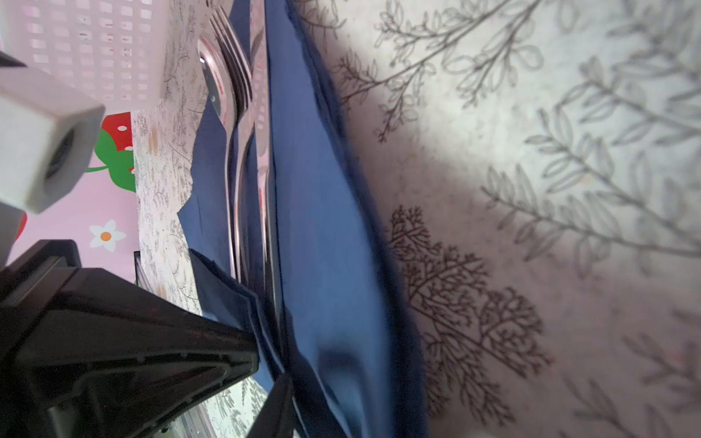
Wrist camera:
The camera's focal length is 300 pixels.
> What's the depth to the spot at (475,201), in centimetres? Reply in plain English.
The estimated depth of the spot at (475,201) from the camera is 7.0cm.
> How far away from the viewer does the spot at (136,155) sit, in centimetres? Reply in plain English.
The spot at (136,155) sits 51.4cm from the camera.
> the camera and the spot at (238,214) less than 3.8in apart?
no
